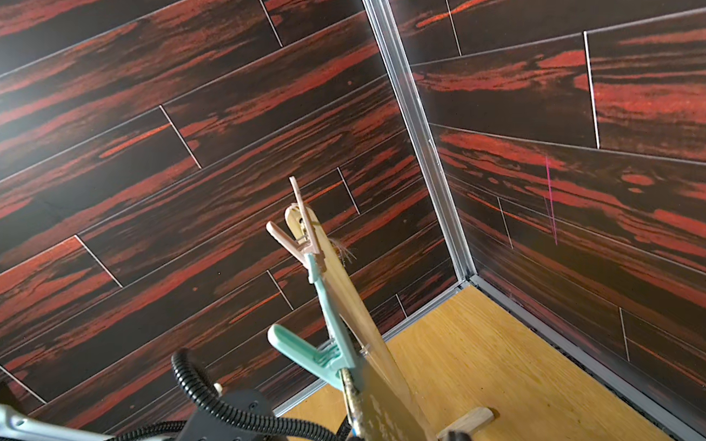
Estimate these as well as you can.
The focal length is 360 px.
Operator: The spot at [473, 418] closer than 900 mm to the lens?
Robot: Yep.
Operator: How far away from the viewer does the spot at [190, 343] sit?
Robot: The z-distance from the camera to the spot at [190, 343] is 810 mm.
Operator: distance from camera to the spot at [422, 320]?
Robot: The distance from the camera to the spot at [422, 320] is 858 mm.
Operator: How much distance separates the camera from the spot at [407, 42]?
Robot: Relative to the camera, the spot at [407, 42] sits at a depth of 713 mm.
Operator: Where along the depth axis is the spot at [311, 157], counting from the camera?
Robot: The depth of the spot at [311, 157] is 786 mm.
